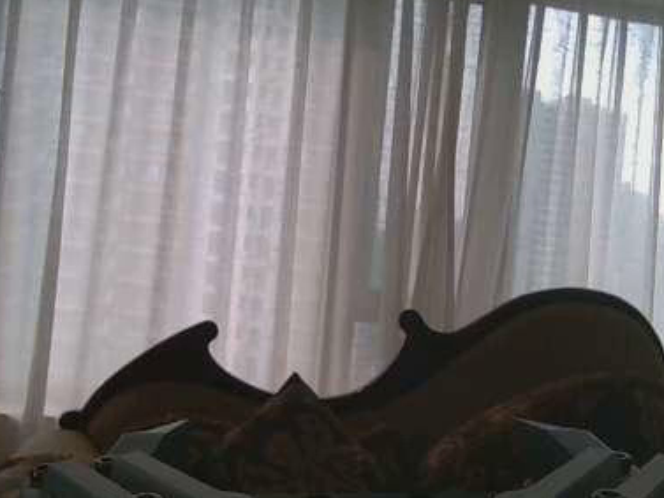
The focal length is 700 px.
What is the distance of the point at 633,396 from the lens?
5.539 feet

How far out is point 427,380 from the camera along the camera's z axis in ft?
6.104

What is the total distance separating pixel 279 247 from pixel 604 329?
108.1 centimetres

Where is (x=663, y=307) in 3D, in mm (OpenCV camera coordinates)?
(1269, 223, 2657)

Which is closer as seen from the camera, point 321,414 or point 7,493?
point 7,493

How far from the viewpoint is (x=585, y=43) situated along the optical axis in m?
2.649

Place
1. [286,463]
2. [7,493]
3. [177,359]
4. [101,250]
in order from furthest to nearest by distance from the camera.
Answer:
[101,250] > [177,359] > [286,463] > [7,493]

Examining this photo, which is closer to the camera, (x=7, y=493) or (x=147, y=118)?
(x=7, y=493)

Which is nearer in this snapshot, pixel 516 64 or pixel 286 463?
pixel 286 463

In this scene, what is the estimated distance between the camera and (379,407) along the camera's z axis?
182.2cm

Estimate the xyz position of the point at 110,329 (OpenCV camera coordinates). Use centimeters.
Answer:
(-74.2, 27.0, 228.1)

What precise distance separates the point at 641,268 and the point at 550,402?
1209mm

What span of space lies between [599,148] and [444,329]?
0.922m

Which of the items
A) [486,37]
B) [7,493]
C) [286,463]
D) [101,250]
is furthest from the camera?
[486,37]

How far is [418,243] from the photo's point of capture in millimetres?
2490

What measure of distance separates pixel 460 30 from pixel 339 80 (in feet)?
1.620

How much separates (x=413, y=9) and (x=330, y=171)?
66.3 centimetres

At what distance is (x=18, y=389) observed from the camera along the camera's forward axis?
87.53 inches

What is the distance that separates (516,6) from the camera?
8.535 ft

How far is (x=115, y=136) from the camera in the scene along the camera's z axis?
230.1 centimetres

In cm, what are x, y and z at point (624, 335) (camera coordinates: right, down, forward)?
(80.6, 23.8, 190.9)

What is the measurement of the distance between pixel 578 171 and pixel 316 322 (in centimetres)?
114.7

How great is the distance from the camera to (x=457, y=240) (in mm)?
2516
